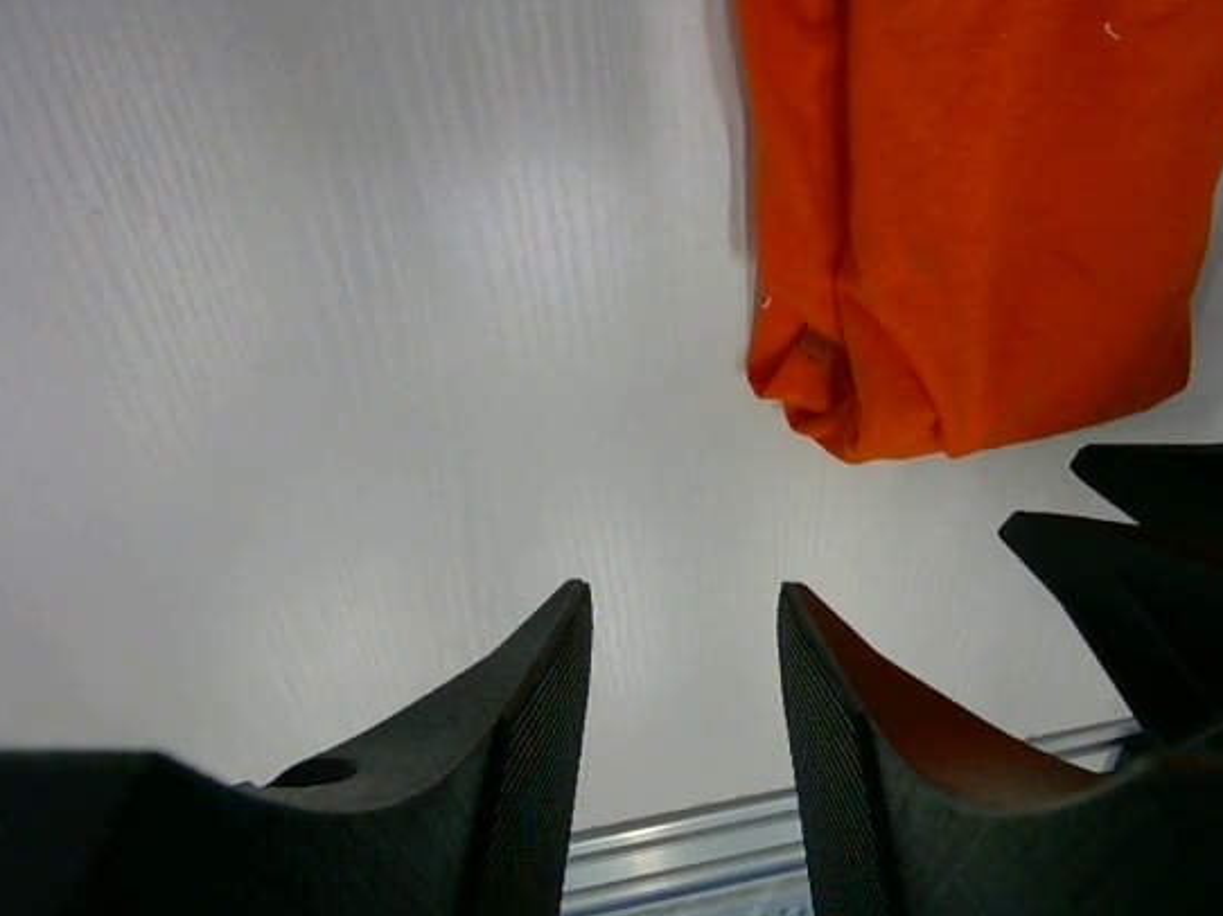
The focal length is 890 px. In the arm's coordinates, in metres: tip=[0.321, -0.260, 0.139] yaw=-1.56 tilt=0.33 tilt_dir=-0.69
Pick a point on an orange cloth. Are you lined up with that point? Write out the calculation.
Orange cloth: at (998, 122)
Going straight down, the gripper lands at: (587, 300)
Gap right in the picture ≈ 0.100 m
Gap up in the picture ≈ 0.050 m
Picture right, in the arm's axes = (cos(yaw), sin(yaw)) = (cos(-1.56), sin(-1.56)) = (0.011, -1.000)
Picture up, in the arm's axes = (-sin(yaw), cos(yaw)) = (1.000, 0.011)
Move = gap right × picture right + gap up × picture up = 0.100 × (0.011, -1.000) + 0.050 × (1.000, 0.011) = (0.051, -0.099) m
Goal = tip + move = (0.321, -0.260) + (0.051, -0.099) = (0.372, -0.359) m
Length of the move = √(0.051² + (-0.099)²) = 0.111 m
Lined up (within 0.02 m)? 0.111 ≥ 0.02, so no
